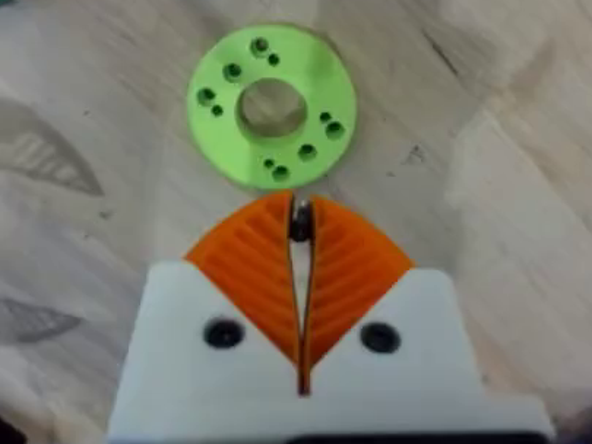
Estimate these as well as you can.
nearer the camera, the point at (120, 180) or the point at (211, 294): The point at (211, 294)
range to the point at (437, 175): 0.313 metres
the point at (376, 63) depth (from camera): 0.283 metres
deeper of the point at (347, 48) and the point at (165, 247): The point at (165, 247)
depth at the point at (62, 116): 0.298 metres
d(the point at (165, 247), the point at (62, 116)): 0.099 metres
